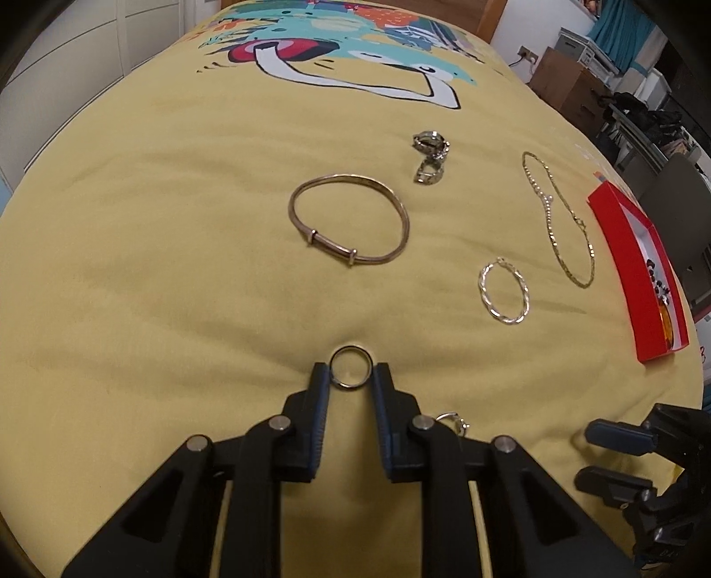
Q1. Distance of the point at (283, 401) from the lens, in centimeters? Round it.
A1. 10 centimeters

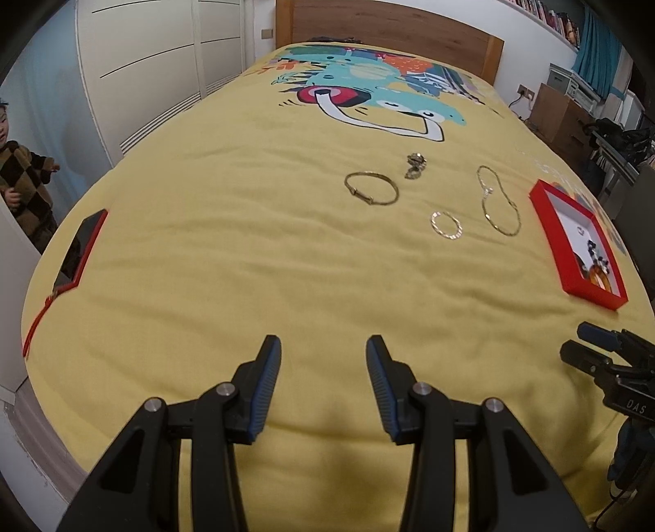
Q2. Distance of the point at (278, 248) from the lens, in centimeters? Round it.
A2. 24 centimeters

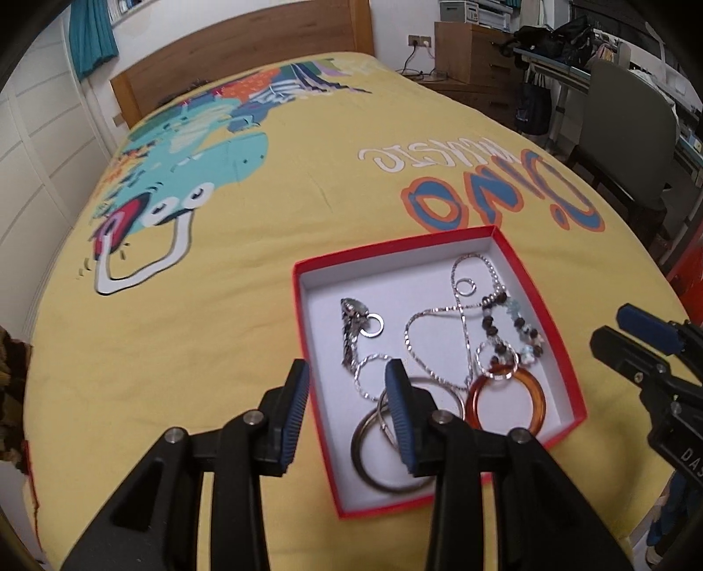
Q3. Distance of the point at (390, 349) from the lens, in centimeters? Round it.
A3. 22 centimeters

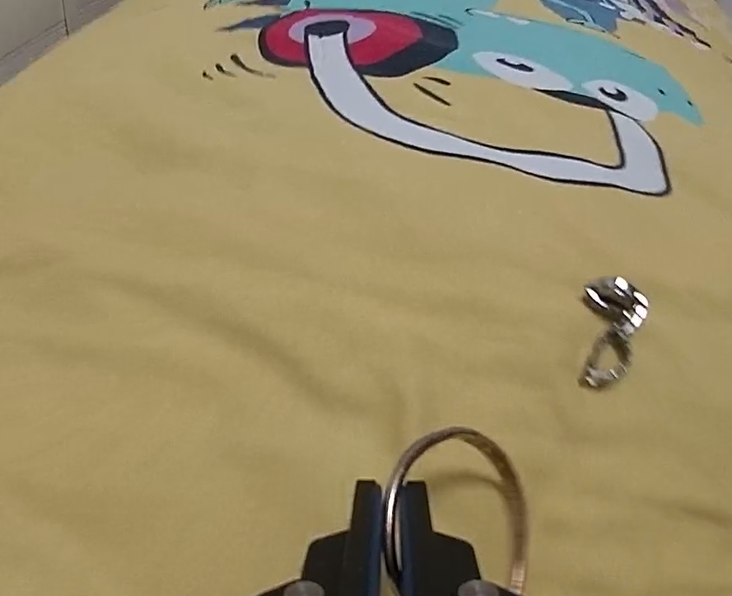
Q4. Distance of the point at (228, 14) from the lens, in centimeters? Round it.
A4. 51 centimeters

